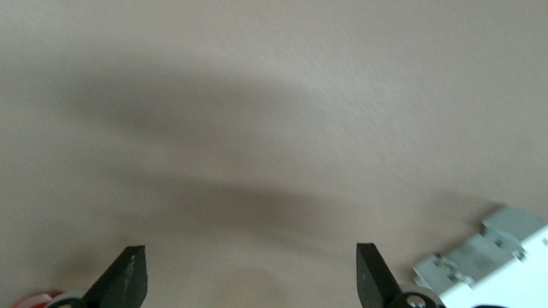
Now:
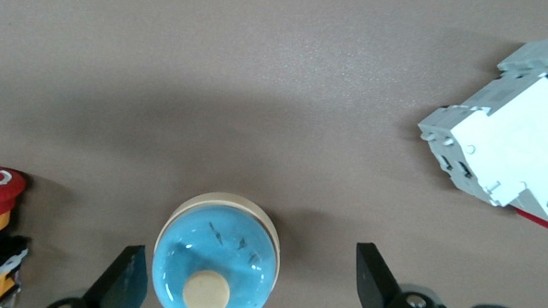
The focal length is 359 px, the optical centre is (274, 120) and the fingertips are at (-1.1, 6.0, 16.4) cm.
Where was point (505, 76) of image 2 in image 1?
[487, 234]
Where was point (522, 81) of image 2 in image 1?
[500, 253]
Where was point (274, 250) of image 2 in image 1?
out of view
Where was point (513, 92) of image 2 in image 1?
[492, 265]
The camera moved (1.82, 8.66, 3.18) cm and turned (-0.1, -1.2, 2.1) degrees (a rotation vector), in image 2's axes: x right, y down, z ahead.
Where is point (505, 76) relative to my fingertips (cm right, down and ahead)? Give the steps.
In image 1: (487, 234)
Lens distortion: small
Without the rotation = (487, 234) rotated by (0.1, 1.2, -2.1) degrees = (501, 227)
Disparity in y = 227 - 76 = 151 px
Pixels from centre = 227 - 120 = 107 px
Depth = (focal length × move down - pixels from centre × move ahead) / disparity = (359 × 8.66 - 107 × 3.18) / 151 = (3108.94 - 340.26) / 151 = 2768.68 / 151 = 18.3 cm
Right of the camera = (x - centre x) × depth / focal length = (505 - 274) × 18.3 / 359 = 11.8 cm
Down from the camera = (y - centre y) × depth / focal length = (76 - 120) × 18.3 / 359 = -2.2 cm
From the fingertips = (right, down, depth) - fingertips = (11.8, -2.2, 18.3) - (-1.1, 6.0, 16.4) = (12.9, -8.2, 1.9) cm
Between the fingers? no
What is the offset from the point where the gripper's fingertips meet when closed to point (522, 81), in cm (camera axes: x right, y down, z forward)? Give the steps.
In image 1: (500, 253)
Lens distortion: small
Without the rotation = (500, 253) rotated by (0.1, 1.2, -2.1) degrees = (515, 245)
Disparity in y = 245 - 81 = 164 px
Pixels from centre = 245 - 120 = 125 px
Depth = (focal length × move down - pixels from centre × move ahead) / disparity = (359 × 8.66 - 125 × 3.18) / 164 = (3108.94 - 397.5) / 164 = 2711.44 / 164 = 16.5 cm
Right of the camera ≈ 11.6 cm
Down from the camera ≈ -1.8 cm
From the fingertips = (right, down, depth) - fingertips = (11.6, -1.8, 16.5) - (-1.1, 6.0, 16.4) = (12.7, -7.8, 0.1) cm
Between the fingers? no
